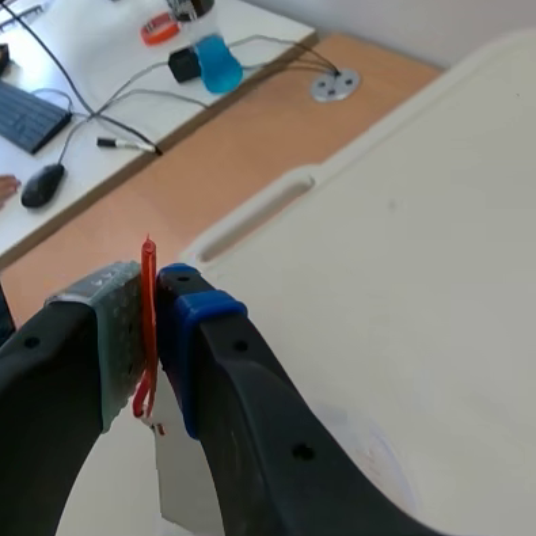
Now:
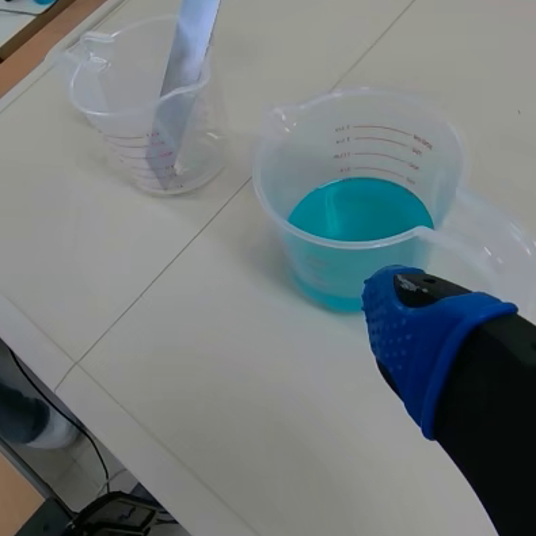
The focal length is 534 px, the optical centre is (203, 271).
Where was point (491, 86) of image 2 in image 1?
out of view
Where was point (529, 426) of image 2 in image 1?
on the gripper
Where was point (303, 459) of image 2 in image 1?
out of view
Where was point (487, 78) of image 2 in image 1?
out of view
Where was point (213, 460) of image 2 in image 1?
out of view
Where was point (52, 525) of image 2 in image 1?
out of view
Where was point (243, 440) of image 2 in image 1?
out of view
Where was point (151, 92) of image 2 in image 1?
hidden
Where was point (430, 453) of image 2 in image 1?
out of view
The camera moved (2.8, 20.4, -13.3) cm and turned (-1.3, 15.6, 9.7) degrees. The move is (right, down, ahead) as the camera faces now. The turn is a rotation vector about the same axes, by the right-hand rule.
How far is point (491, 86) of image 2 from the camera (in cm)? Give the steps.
Match in image 1: out of view, so can't triangulate
Estimated depth ≈ 36.0 cm
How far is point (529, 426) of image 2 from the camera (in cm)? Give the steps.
Match in image 1: it moves with the camera, so can't triangulate
Estimated depth ≈ 7.2 cm
